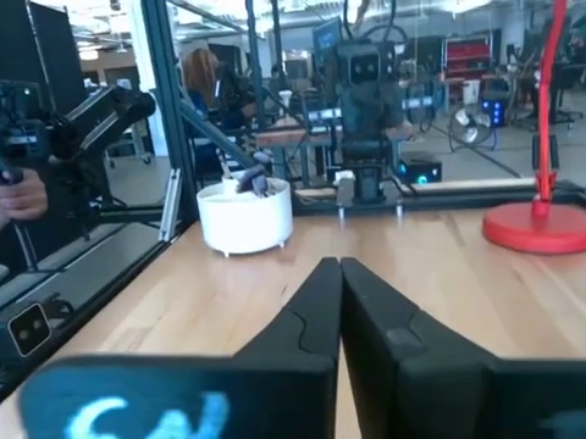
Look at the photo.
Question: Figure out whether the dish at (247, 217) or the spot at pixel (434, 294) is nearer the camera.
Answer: The nearer one is the spot at pixel (434, 294).

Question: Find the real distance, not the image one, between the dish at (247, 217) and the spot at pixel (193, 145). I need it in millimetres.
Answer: Roughly 232mm in a straight line.

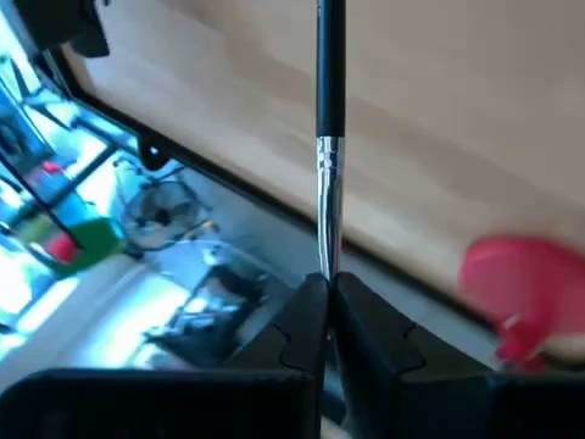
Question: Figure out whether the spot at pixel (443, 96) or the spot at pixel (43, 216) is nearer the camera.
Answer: The nearer one is the spot at pixel (443, 96).

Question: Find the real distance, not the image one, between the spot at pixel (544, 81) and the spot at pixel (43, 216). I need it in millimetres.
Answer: Roughly 2621mm in a straight line.

